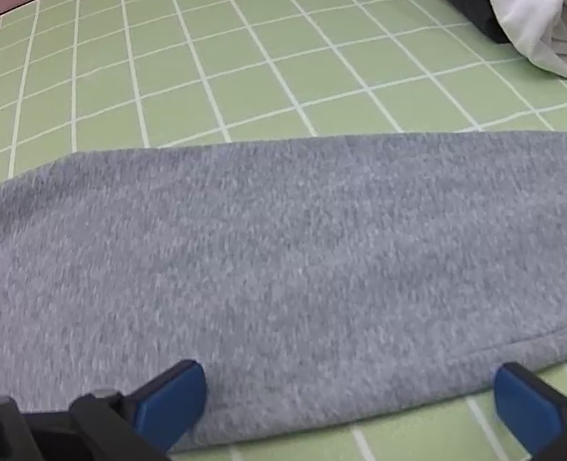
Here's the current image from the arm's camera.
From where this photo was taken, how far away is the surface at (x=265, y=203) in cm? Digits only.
20.2

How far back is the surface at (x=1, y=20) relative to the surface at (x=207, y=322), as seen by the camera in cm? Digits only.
20.0

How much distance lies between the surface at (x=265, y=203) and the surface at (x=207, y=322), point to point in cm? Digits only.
5.7

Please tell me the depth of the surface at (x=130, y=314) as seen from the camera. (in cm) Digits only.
17.3

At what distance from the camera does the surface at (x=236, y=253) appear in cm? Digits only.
18.7

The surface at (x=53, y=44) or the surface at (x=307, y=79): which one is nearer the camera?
surface at (x=307, y=79)

